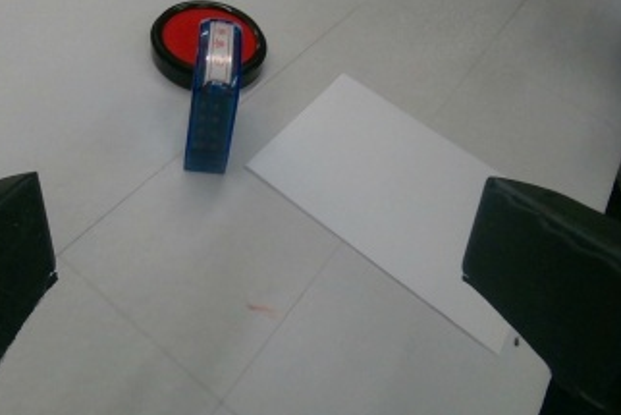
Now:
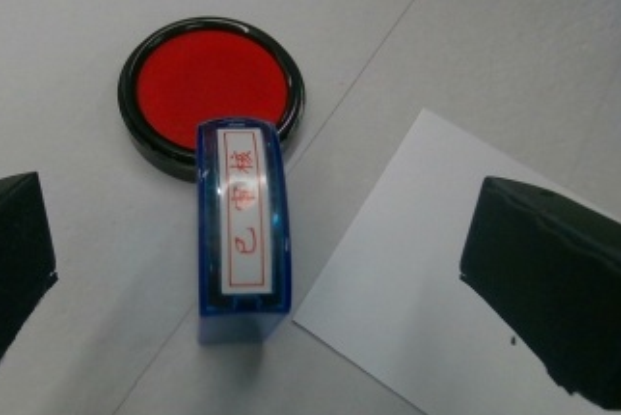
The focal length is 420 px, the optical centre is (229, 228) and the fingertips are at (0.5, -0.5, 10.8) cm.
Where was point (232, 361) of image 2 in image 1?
[204, 181]
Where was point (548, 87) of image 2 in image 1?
[425, 74]
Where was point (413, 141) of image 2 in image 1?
[333, 90]
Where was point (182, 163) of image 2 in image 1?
[184, 73]
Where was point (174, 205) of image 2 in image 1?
[177, 101]
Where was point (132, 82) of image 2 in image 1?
[160, 27]
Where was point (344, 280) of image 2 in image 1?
[280, 152]
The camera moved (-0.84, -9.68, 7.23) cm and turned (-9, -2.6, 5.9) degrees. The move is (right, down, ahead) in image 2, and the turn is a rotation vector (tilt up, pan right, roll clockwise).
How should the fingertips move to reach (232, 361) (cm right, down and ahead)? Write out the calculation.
Match in image 1: (204, 181)
Lens distortion: small
Corrected for the turn = (204, 181) rotated by (9, 2.6, -5.9) degrees = (214, 115)
Disparity in y = 115 − 361 = -246 px
Pixels from centre = 115 − 228 = -113 px
Depth = (focal length × move down − pixels from centre × move ahead) / disparity = (420 × (-9.68) − (-113) × 7.23) / (-246) = (-4065.6 − (-816.99)) / (-246) = -3248.61 / (-246) = 13.2 cm
Right of the camera = (x − centre x) × depth / focal length = (232 − 229) × 13.2 / 420 = 0.1 cm
Down from the camera = (y − centre y) × depth / focal length = (361 − 228) × 13.2 / 420 = 4.2 cm
Offset = (right, down, depth) − fingertips = (0.1, 4.2, 13.2) − (0.5, -0.5, 10.8) = (-0.4, 4.7, 2.4) cm
Between the fingers? no
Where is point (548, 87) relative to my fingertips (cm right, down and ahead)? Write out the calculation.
Match in image 1: (425, 74)
Lens distortion: small
Corrected for the turn = (425, 74) rotated by (9, 2.6, -5.9) degrees = (443, -34)
Disparity in y = -34 − 87 = -121 px
Pixels from centre = -34 − 228 = -262 px
Depth = (focal length × move down − pixels from centre × move ahead) / disparity = (420 × (-9.68) − (-262) × 7.23) / (-121) = (-4065.6 − (-1894.26)) / (-121) = -2171.34 / (-121) = 17.9 cm
Right of the camera = (x − centre x) × depth / focal length = (548 − 229) × 17.9 / 420 = 13.6 cm
Down from the camera = (y − centre y) × depth / focal length = (87 − 228) × 17.9 / 420 = -6.0 cm
Offset = (right, down, depth) − fingertips = (13.6, -6.0, 17.9) − (0.5, -0.5, 10.8) = (13.1, -5.5, 7.1) cm
Between the fingers? no
